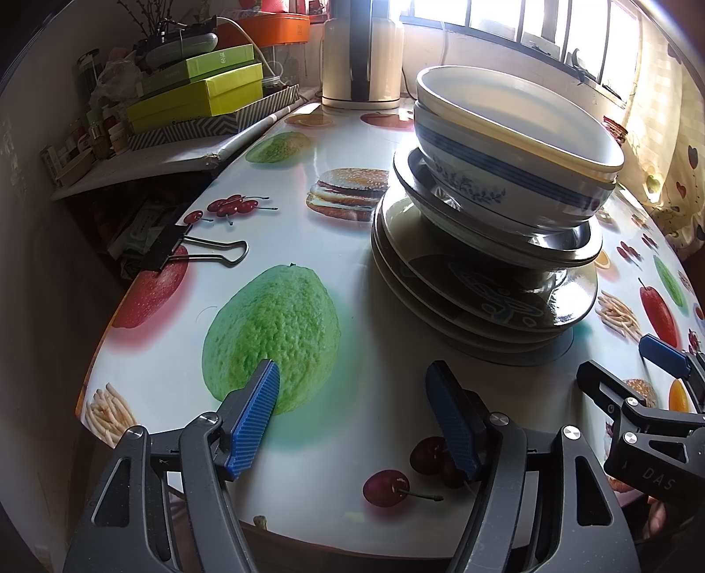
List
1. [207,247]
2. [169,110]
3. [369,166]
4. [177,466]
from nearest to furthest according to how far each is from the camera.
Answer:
[177,466] < [207,247] < [369,166] < [169,110]

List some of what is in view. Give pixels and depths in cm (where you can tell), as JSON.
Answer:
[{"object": "kettle", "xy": [361, 53]}, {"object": "steel bowl", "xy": [569, 247]}, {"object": "black binder clip", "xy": [176, 251], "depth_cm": 17.5}]

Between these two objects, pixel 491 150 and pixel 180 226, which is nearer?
pixel 491 150

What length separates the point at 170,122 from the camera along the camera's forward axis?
322 mm

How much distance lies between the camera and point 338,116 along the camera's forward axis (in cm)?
34.7

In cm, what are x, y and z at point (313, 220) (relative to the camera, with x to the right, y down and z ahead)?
(-2.7, -5.4, 19.0)

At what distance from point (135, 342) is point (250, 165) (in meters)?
0.20

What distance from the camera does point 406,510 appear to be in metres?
0.09

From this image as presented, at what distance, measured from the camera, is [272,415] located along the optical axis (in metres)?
0.11

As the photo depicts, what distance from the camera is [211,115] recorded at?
307 mm

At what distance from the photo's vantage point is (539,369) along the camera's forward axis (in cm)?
12.0

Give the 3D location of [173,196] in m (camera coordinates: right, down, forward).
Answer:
(-0.479, -0.268, 0.583)

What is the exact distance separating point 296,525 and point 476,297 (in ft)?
0.41

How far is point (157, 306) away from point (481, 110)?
0.800ft

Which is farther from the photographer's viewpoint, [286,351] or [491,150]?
[286,351]

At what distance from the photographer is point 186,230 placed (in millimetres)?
185

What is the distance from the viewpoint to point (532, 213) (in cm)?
8.5

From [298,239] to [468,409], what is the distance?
0.14 metres
